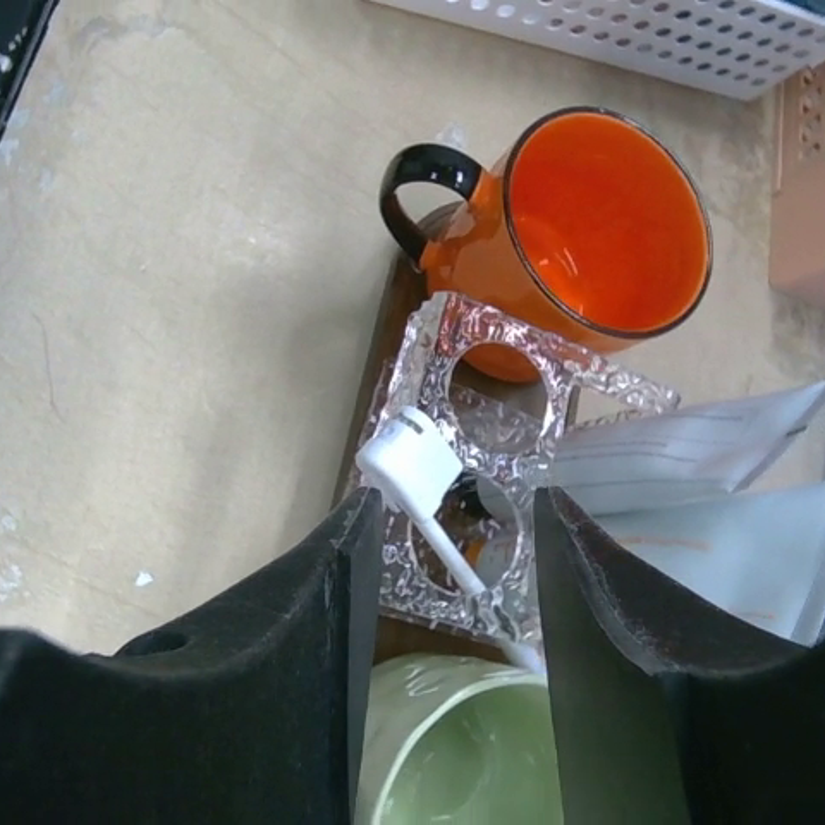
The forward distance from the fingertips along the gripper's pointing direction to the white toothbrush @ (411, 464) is 3.3 cm.
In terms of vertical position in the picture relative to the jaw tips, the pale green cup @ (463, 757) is further down.
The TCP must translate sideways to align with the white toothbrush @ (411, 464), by 1.3 cm to the left.
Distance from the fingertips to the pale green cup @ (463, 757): 15.7 cm.
